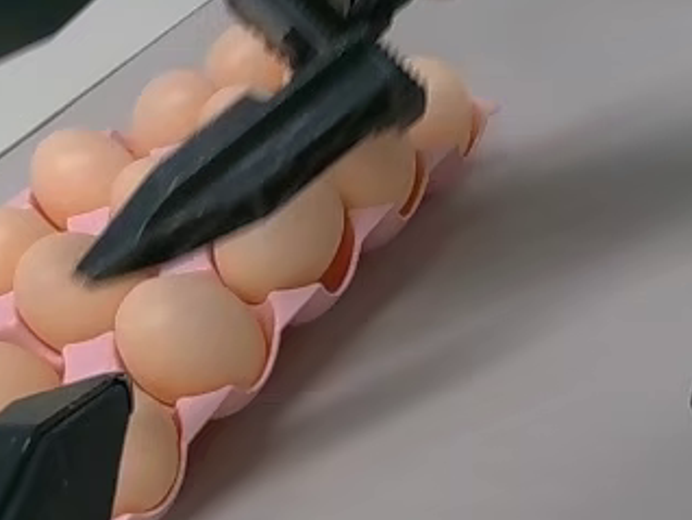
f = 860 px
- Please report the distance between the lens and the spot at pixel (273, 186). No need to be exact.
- roughly 18 cm
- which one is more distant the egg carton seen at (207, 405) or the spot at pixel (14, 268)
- the spot at pixel (14, 268)
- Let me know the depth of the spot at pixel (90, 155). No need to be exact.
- roughly 32 cm
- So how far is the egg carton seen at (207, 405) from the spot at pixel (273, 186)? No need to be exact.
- roughly 8 cm
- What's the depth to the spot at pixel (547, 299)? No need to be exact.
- roughly 28 cm
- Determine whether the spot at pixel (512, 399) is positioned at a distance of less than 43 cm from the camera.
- yes
